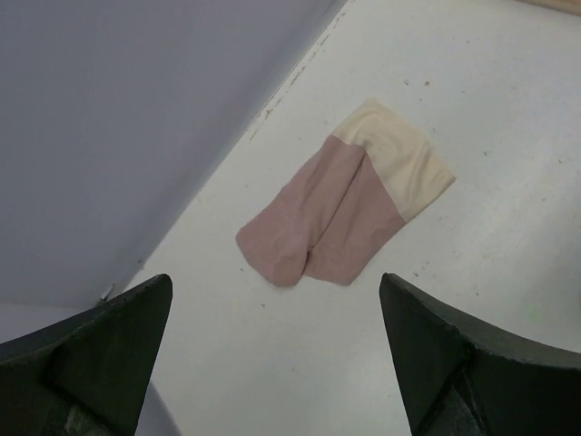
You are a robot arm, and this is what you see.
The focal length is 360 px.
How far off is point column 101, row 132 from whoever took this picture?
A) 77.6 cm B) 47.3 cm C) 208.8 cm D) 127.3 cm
B

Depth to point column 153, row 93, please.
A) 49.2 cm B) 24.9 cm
A

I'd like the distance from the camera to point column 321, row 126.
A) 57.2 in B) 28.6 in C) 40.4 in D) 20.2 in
D

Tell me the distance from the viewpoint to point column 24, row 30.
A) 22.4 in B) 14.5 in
B

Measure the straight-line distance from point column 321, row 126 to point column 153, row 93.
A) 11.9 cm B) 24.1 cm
B

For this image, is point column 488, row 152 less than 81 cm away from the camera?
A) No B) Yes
B

